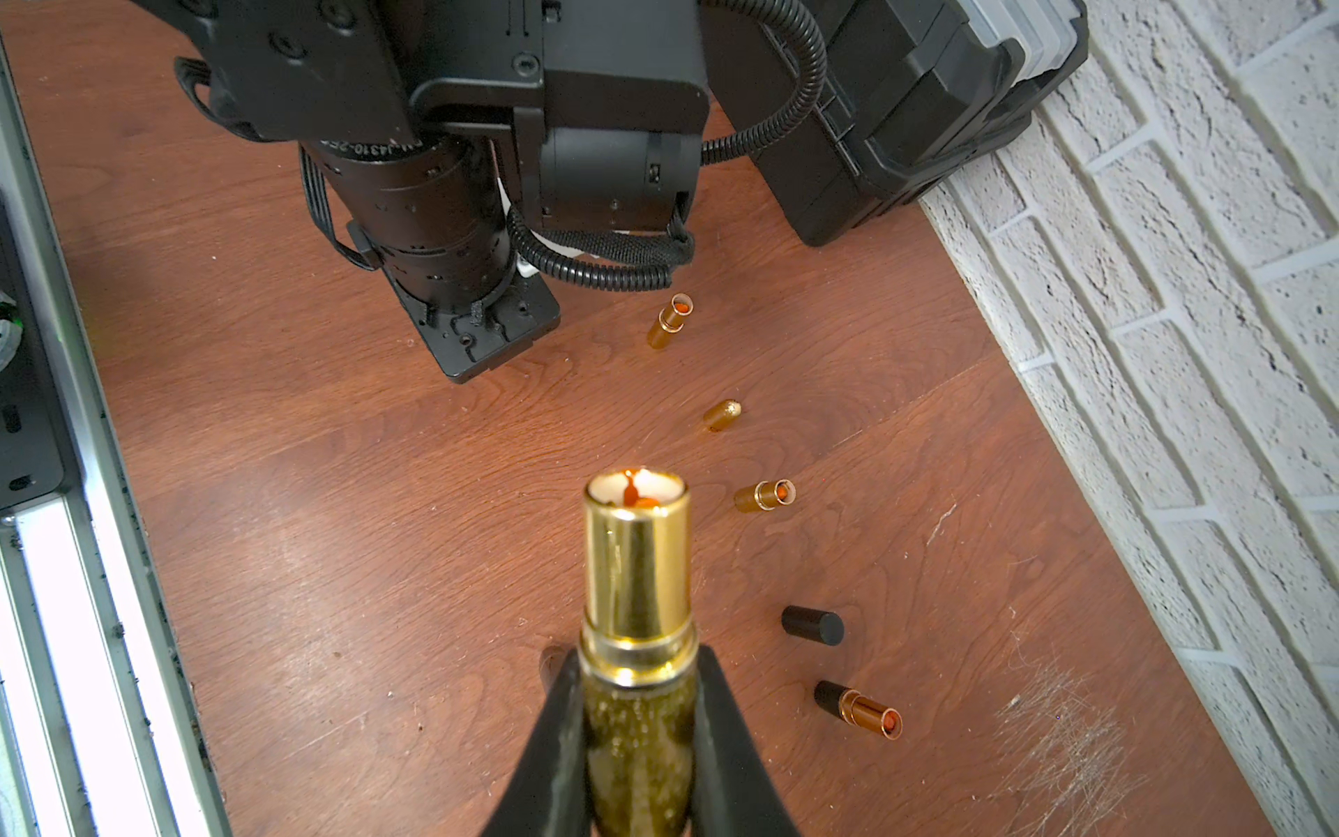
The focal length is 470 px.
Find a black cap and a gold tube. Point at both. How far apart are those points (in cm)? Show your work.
Black cap: at (806, 623), depth ≈ 33.0 cm
Gold tube: at (676, 312), depth ≈ 33.4 cm
Difference across the image ≈ 22.4 cm
Depth difference = 33.4 - 33.0 = 0.4 cm
Total distance = √(difference across the image² + depth difference²) = √(22.4² + 0.4²) = 22.4 cm
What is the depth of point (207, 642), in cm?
26.1
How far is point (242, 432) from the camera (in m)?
0.288
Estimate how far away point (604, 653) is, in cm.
6.9
